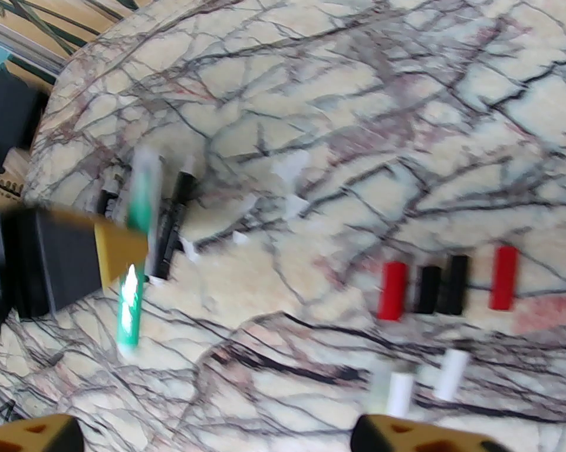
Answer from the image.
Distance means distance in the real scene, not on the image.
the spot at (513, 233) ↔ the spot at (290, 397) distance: 7.6 in
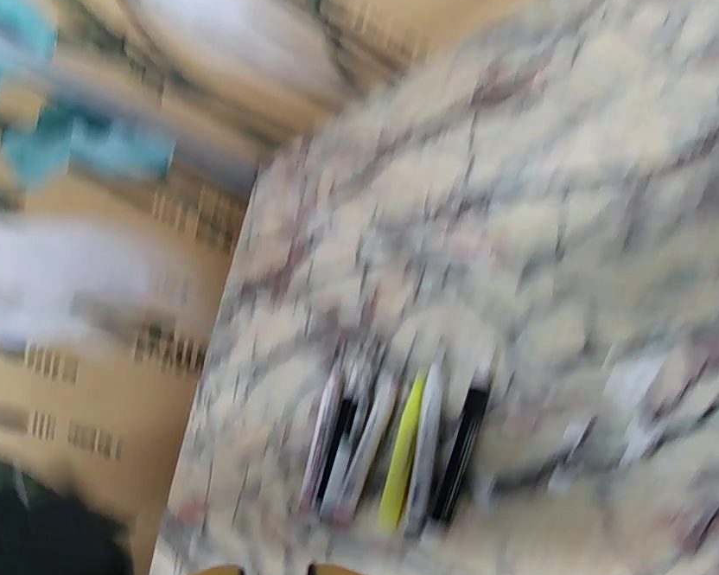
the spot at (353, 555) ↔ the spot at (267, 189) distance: 21.6 in
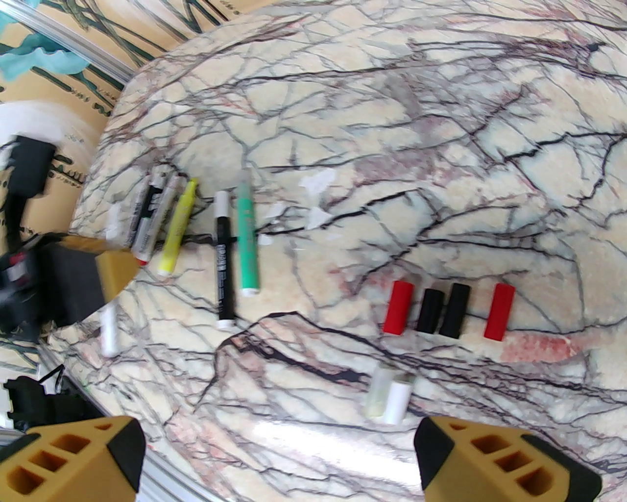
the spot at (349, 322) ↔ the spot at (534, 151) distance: 8.4 in
